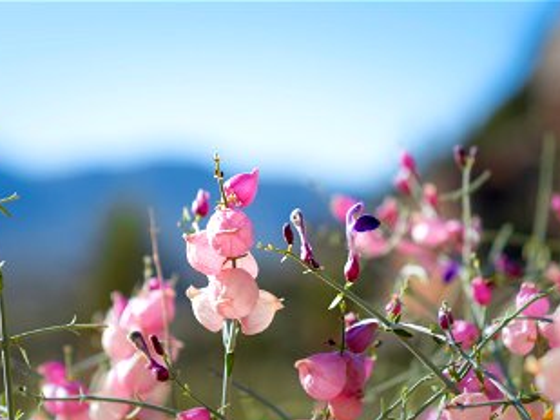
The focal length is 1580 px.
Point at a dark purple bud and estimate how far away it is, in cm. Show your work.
Pixel: (305, 239)
Edge pixels: (296, 209), (314, 268)
Apparent size = sqrt((314 - 296)^2 + (268 - 209)^2) = 62 px
Actual size ≈ 1.8 cm
Depth = focal length * actual size / apparent size = 1580 * 1.8 / 62 = 45.9 cm
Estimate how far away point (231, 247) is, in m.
0.466
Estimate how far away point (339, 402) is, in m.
0.482
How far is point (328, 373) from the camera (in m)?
0.470
